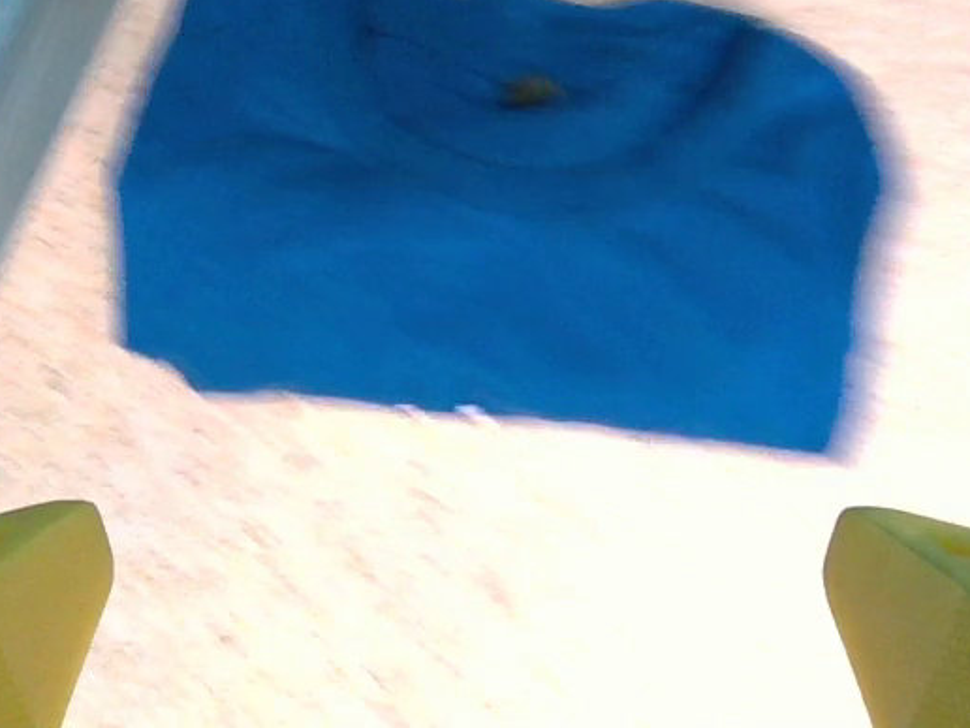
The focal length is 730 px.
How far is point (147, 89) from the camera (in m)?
0.243
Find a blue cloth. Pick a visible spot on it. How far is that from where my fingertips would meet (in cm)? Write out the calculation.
Where the fingertips would meet: pixel (464, 544), depth ≈ 9.3 cm
Blue cloth: pixel (625, 249), depth ≈ 24.0 cm
Forward = object depth − fingertip depth = 24.0 − 9.3 = 14.7 cm
Right of the fingertips ≈ 5.5 cm
Down from the fingertips ≈ -4.3 cm
Distance = √(forward² + right² + down²) = √(14.7² + 5.5² + (-4.3)²) = 16.3 cm
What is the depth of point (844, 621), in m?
0.090
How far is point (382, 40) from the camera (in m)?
0.264
